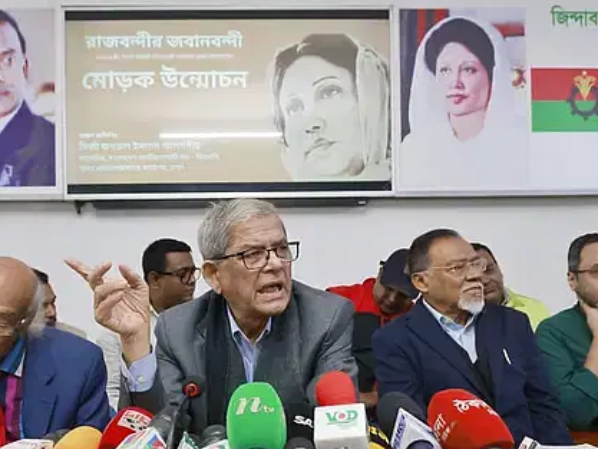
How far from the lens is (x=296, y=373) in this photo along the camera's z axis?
5.97 ft

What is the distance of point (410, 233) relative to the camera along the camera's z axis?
362 centimetres

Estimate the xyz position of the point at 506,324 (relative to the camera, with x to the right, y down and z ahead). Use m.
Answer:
(0.71, 0.34, 2.37)

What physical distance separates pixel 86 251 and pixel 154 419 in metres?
2.43

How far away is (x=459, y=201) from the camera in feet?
12.0

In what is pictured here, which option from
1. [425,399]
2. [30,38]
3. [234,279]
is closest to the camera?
[234,279]

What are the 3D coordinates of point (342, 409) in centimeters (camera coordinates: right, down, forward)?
(7, 29, 106)

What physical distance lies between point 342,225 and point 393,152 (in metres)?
0.46

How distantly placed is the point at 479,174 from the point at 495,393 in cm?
161

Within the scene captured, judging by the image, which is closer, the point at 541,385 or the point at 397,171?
the point at 541,385

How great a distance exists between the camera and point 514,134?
11.7ft

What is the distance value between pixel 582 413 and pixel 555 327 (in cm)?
38

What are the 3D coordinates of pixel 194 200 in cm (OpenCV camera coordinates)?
(-53, -12, 342)

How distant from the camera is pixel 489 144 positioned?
11.7 ft

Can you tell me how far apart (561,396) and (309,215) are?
1499 millimetres

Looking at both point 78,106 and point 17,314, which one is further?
point 78,106

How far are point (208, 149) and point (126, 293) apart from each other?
5.60ft

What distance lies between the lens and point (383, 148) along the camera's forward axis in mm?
3505

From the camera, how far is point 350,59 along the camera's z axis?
3525 millimetres

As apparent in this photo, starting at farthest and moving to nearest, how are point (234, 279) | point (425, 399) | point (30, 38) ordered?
point (30, 38), point (425, 399), point (234, 279)

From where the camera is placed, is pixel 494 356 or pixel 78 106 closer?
pixel 494 356

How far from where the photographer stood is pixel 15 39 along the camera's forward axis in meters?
3.34

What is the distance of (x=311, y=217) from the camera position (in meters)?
3.58
